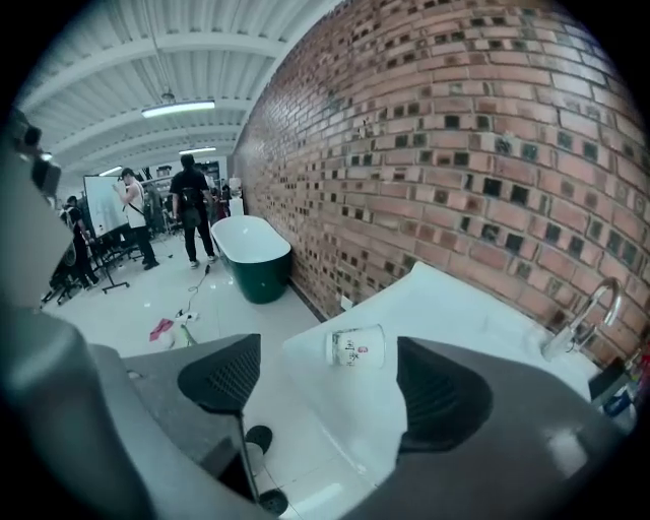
Any cup in view? Answer: yep
Please tell me whether the surface at (370,313) or the surface at (276,208) is farther from the camera. Answer: The surface at (276,208) is the farther one.
How far does the surface at (321,256) lie from the point of view of this shot, in cm? Answer: Somewhere near 103.1cm.
